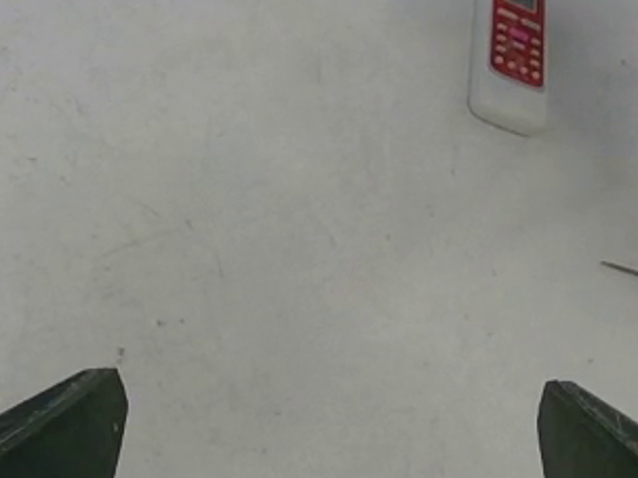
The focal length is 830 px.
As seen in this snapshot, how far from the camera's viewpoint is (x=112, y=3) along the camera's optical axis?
1.540ft

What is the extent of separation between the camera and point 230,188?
449 mm

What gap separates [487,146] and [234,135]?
0.17 m

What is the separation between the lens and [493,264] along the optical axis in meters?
0.50

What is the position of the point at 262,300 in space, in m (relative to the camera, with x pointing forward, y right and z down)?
(0.429, -0.029, 0.032)

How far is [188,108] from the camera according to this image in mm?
460

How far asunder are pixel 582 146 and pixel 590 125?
2.3 cm

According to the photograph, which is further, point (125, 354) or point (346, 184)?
point (346, 184)

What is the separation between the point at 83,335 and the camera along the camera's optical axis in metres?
0.39

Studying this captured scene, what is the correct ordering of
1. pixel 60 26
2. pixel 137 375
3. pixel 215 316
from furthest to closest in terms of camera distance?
1. pixel 60 26
2. pixel 215 316
3. pixel 137 375

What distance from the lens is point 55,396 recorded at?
0.13m

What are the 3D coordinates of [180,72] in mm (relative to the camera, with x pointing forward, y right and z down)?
(468, -76, -91)

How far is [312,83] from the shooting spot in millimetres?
501

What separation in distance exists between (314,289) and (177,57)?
151 mm

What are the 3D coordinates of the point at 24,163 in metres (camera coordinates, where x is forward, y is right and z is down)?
(0.411, -0.143, -0.036)

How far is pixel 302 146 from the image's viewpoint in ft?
1.57

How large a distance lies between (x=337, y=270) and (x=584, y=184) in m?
0.20

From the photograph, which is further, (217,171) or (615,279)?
(615,279)

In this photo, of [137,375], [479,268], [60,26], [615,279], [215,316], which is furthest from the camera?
[615,279]

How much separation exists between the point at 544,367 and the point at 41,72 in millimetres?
321

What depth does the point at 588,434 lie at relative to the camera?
0.12m

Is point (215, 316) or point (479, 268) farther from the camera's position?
point (479, 268)

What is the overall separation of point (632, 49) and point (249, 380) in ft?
1.38
